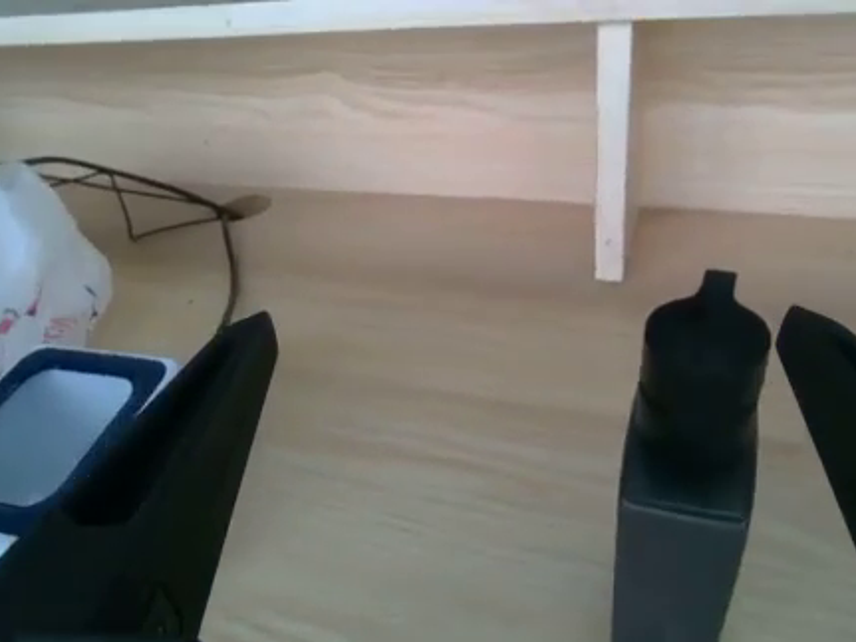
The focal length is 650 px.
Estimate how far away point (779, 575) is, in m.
0.252
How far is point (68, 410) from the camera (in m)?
0.283
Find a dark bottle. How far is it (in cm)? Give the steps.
Location: (688, 478)
Endpoints: (623, 471), (753, 485)
Size in pixels = √((753 - 623)² + (485 - 471)²) = 131 px
Actual size ≈ 3.2 cm
Depth = focal length × actual size / size in pixels = 650 × 3.2 / 131 = 15.9 cm
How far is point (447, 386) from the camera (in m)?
0.357
